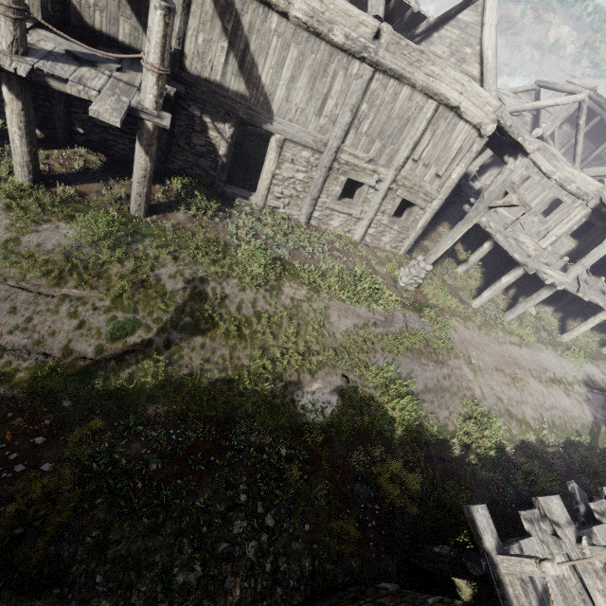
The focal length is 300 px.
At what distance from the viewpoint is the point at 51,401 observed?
16.2 ft

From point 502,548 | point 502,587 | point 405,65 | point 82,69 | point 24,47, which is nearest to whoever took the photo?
point 502,587

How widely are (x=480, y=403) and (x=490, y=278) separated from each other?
9.08 m

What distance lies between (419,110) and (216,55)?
601cm

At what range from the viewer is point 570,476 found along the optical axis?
978 cm

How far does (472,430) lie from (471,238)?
12761 mm

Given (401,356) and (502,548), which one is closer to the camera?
(502,548)

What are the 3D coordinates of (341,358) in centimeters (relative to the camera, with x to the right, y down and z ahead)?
(102, 147, 805)

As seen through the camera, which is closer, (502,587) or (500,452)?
(502,587)

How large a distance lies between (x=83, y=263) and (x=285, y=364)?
15.9 feet

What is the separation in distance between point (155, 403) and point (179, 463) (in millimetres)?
1119

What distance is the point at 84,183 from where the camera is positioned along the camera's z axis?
7.95m

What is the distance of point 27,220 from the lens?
6.32 metres

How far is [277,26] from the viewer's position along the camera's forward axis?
7.44 metres

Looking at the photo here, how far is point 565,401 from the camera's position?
39.9ft

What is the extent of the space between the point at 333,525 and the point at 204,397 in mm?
3419

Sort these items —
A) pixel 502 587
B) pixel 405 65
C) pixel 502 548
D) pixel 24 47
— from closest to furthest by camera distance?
pixel 502 587, pixel 502 548, pixel 24 47, pixel 405 65

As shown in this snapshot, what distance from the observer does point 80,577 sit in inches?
157

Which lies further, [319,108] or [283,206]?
[283,206]

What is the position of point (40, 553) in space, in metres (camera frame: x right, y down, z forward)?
(-3.44, 3.28, 3.96)

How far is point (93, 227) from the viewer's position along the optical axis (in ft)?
22.2

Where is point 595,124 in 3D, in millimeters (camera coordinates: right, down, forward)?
(28756, -17571, 29828)

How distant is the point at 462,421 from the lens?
8680 millimetres
